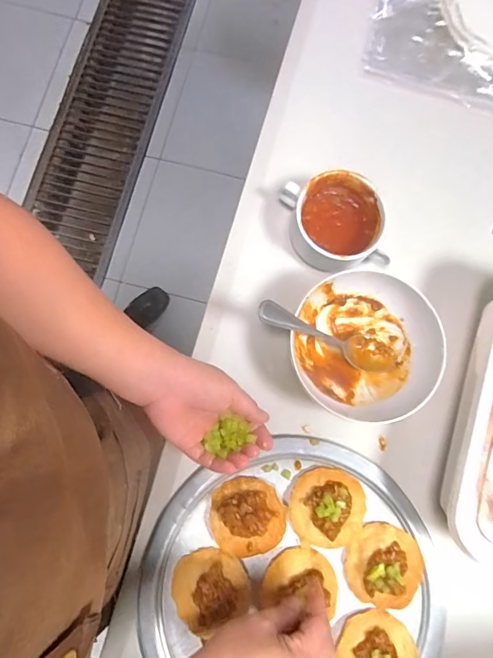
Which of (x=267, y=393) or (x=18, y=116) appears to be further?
(x=18, y=116)

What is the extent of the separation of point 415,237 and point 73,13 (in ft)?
5.395

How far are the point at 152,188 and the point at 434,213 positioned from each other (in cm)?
104.3

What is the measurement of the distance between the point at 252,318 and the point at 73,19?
5.300 ft

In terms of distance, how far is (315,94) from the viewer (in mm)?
576

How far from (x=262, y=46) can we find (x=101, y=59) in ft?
1.850

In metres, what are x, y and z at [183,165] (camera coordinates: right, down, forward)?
(-0.206, -0.534, 1.444)

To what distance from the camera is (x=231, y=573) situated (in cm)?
45.7

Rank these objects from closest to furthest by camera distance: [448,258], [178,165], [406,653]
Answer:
[406,653]
[448,258]
[178,165]

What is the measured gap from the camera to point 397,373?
1.639 ft

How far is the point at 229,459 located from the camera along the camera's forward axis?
0.428 m

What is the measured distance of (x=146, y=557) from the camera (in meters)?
0.467

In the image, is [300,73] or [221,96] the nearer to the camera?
[300,73]

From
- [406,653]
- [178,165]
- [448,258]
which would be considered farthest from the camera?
[178,165]

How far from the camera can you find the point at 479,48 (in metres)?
0.592

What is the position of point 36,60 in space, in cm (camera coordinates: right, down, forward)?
(-75.5, -96.4, 159.1)

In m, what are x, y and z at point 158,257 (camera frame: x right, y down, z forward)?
(-0.271, -0.219, 1.356)

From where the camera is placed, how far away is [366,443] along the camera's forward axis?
505 millimetres

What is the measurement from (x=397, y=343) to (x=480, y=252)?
0.578 feet

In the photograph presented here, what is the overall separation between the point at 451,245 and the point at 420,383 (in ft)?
0.670

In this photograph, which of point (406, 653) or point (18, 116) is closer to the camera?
point (406, 653)

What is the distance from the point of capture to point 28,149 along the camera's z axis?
145.9cm

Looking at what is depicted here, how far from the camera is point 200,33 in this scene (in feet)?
5.117
